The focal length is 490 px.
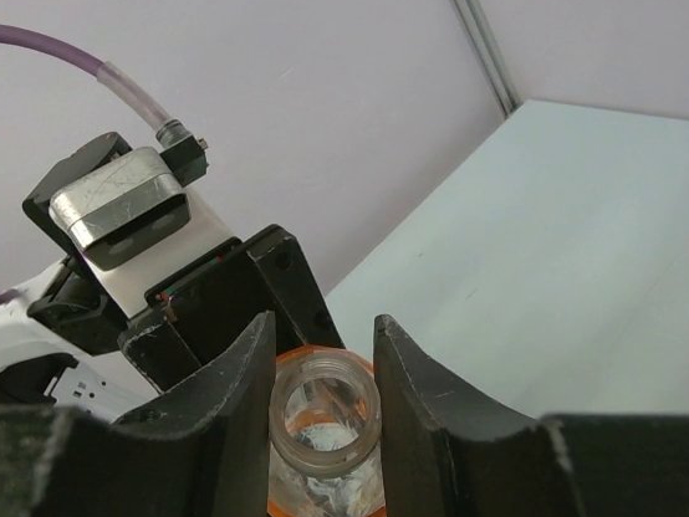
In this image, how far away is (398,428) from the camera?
2.89 inches

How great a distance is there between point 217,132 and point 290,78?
0.146m

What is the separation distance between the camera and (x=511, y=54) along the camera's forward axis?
2.878ft

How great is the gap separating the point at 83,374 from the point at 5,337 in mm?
148

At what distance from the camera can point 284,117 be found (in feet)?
2.629

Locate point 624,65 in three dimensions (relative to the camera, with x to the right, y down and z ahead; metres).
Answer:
(0.405, -0.279, 0.711)

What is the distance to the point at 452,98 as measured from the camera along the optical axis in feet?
3.044

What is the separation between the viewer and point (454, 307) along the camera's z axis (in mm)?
711

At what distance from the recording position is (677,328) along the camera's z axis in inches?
20.48

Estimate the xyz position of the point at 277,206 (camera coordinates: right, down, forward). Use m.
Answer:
(-0.117, -0.091, 0.857)

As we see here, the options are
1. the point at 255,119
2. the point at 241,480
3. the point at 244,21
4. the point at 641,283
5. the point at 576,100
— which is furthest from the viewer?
the point at 576,100

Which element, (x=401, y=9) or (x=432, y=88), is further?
(x=432, y=88)

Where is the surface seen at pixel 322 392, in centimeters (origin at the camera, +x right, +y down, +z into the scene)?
(-0.6, 3.5, 12.8)

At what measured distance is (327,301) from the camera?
88.7cm

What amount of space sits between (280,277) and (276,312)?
0.058 feet

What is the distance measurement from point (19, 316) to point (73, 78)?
0.427 m

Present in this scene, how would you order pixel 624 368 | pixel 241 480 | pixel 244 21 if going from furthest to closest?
pixel 244 21 > pixel 624 368 > pixel 241 480

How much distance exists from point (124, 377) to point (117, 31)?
1.785 feet

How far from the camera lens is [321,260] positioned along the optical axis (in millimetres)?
925

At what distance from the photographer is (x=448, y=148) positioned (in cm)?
96.7

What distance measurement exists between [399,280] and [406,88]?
347 millimetres

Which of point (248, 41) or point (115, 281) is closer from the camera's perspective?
point (115, 281)

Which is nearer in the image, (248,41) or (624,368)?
(624,368)
